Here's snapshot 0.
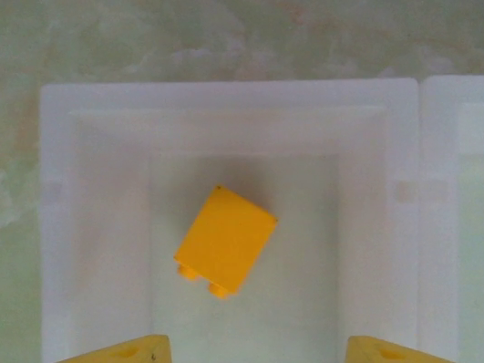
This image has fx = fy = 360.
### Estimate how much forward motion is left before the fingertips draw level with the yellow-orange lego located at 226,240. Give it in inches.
2.5

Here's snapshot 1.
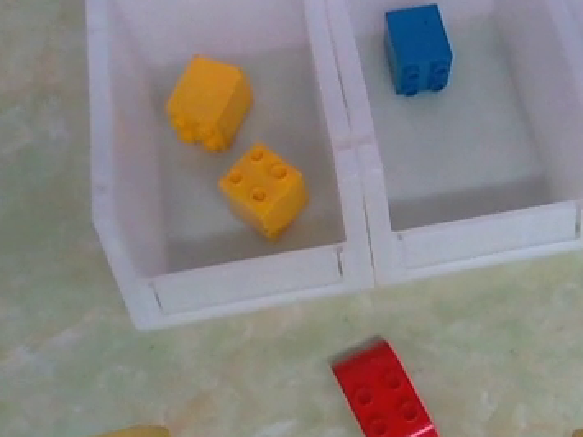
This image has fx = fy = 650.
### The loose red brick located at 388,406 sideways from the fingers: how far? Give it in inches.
0.3 to the right

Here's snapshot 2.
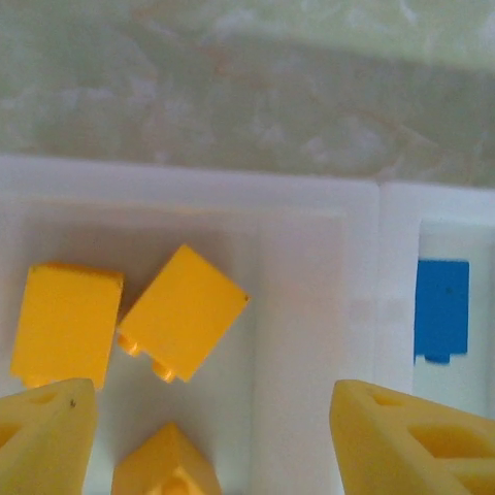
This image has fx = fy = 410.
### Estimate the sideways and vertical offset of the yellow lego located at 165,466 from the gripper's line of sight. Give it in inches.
0.7 to the left; 2.6 down

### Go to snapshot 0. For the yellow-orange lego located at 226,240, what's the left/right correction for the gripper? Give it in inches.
0.6 to the left

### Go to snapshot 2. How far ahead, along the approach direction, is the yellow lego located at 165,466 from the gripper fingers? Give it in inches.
0.7

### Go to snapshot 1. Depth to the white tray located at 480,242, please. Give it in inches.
12.7

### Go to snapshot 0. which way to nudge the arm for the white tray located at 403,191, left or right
right

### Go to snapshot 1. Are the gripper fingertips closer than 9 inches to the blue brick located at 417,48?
no

